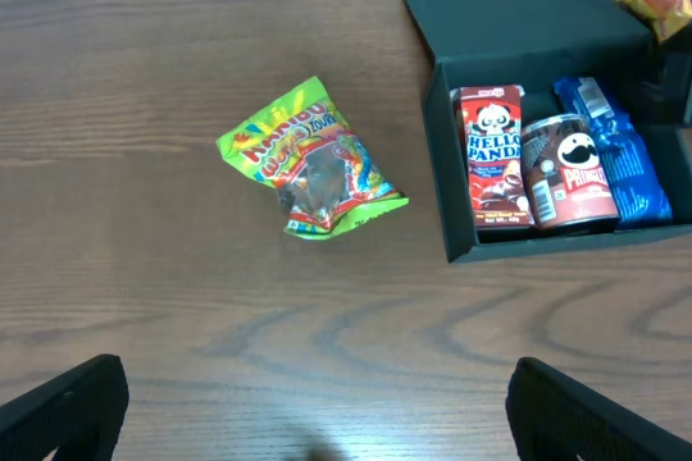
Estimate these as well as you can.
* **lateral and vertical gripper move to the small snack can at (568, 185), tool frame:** 8.9 inches right, 2.1 inches down.
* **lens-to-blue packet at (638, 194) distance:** 14.2 inches.
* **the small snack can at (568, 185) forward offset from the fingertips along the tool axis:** 10.9 inches.
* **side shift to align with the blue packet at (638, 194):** 11.2 inches right.
